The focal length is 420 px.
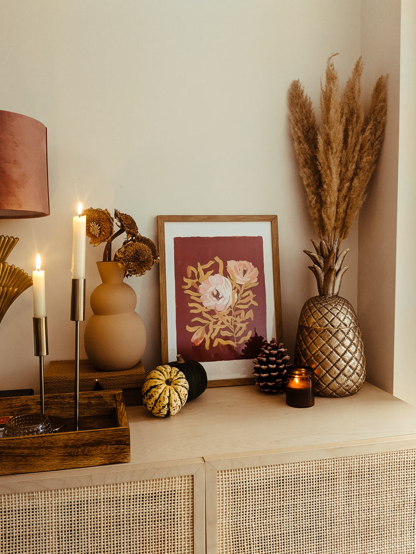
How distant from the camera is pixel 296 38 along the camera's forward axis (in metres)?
1.29

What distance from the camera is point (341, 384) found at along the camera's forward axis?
3.71 feet

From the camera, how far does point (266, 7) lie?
127 centimetres

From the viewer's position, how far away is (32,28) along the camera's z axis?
44.7 inches

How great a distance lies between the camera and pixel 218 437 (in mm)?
897

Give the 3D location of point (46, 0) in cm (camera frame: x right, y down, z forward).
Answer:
(-44, -76, 114)

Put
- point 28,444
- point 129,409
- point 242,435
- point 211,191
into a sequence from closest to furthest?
point 28,444 → point 242,435 → point 129,409 → point 211,191

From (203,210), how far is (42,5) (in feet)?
2.33

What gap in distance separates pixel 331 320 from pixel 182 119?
73 cm

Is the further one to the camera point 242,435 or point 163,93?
point 163,93

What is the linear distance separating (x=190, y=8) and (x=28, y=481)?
1.28 meters

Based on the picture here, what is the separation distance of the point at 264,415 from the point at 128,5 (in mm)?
1185

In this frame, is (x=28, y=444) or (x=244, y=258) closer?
(x=28, y=444)

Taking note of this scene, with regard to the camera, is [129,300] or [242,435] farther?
[129,300]

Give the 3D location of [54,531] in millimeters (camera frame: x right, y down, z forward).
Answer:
(-281, 467, 762)

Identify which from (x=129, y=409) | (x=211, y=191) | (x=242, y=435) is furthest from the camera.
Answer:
(x=211, y=191)

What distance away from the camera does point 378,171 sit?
4.15 ft

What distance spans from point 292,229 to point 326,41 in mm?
604

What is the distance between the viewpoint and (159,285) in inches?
48.2

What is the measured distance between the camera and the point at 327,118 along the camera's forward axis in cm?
121

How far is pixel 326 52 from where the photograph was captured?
132 cm

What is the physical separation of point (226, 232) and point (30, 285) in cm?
57

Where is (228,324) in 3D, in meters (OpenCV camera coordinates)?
(0.06, 0.14, 1.25)
